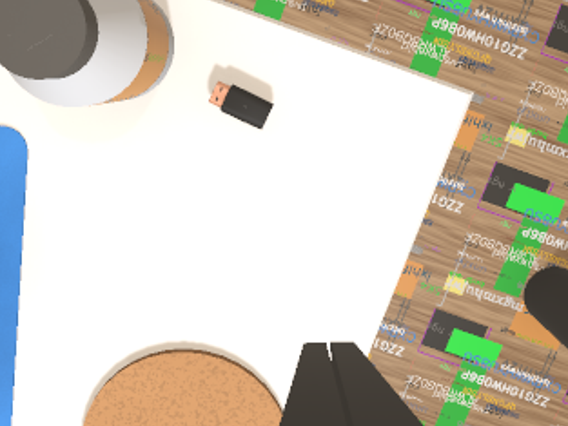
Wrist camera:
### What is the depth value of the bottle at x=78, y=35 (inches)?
Approx. 7.2 inches

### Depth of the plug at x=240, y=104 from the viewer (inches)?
Approx. 11.0 inches

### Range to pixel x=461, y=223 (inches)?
Approx. 39.1 inches

